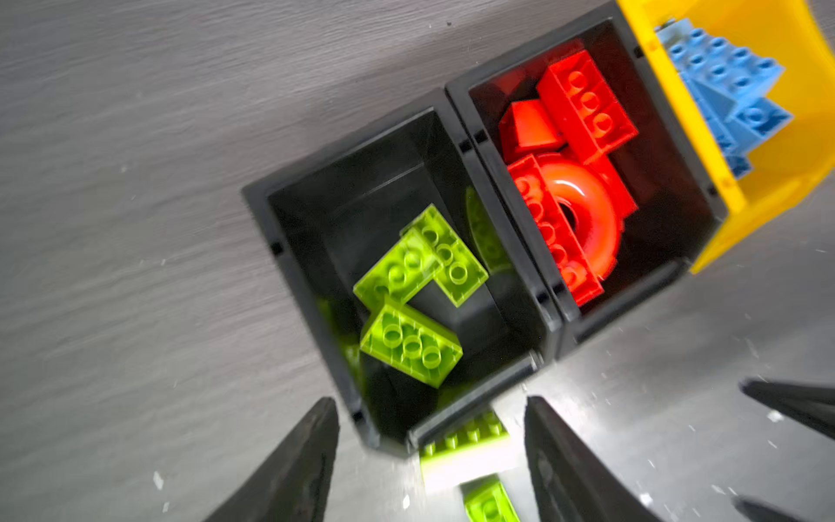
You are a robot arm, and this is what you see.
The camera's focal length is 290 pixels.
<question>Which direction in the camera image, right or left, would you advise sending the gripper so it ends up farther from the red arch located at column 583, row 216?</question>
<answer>Left.</answer>
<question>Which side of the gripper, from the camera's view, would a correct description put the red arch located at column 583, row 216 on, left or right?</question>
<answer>Right.</answer>
